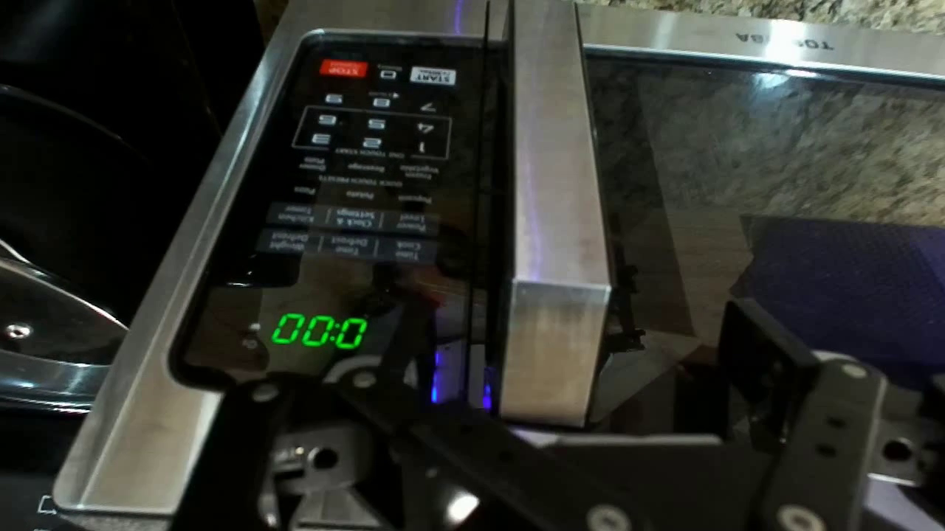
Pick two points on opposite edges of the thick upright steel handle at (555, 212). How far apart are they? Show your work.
Real span ≈ 2.3 cm
Opposite edges: (513, 211), (602, 214)
Apparent span = √((602 - 513)² + (214 - 211)²) = 89 px
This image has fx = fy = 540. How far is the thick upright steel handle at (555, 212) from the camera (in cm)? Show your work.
Depth = focal length · real span / apparent span = 540 · 2.3 / 89 = 14.0 cm
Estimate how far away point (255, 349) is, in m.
0.157
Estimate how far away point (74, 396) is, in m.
0.402
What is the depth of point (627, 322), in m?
0.174
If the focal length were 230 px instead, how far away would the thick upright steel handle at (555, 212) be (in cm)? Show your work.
Depth = focal length · real span / apparent span = 230 · 2.3 / 89 = 5.9 cm
